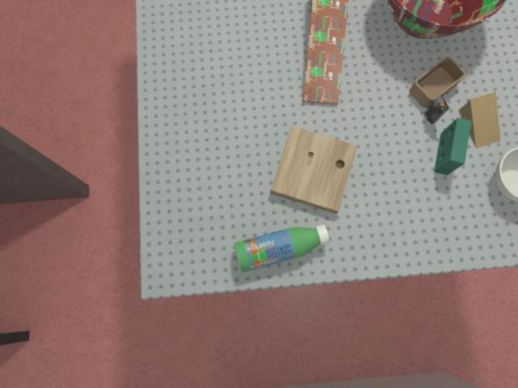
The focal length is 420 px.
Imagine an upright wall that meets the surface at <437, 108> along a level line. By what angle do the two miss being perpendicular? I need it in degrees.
Around 89°.

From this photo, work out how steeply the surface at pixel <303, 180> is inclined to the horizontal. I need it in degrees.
Around 0°.

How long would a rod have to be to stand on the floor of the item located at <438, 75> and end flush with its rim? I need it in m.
Around 0.03 m.

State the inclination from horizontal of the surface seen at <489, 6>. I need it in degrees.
Around 67°.

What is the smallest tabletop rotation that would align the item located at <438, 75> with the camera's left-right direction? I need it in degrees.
Around 38°.

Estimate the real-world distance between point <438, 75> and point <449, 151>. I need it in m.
Around 0.17 m.

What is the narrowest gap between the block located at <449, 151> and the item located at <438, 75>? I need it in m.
Around 0.05 m.

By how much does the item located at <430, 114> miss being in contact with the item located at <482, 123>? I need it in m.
Around 0.05 m.

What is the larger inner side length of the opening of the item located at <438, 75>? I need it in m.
Around 0.08 m.

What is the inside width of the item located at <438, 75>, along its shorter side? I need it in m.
Around 0.04 m.

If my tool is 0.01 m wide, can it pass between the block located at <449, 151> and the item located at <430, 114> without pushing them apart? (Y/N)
Y.

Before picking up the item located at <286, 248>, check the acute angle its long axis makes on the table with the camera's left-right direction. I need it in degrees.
Around 15°.

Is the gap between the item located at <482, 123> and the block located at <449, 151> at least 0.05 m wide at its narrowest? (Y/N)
N.

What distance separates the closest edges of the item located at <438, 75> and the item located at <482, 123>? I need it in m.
Around 0.04 m.

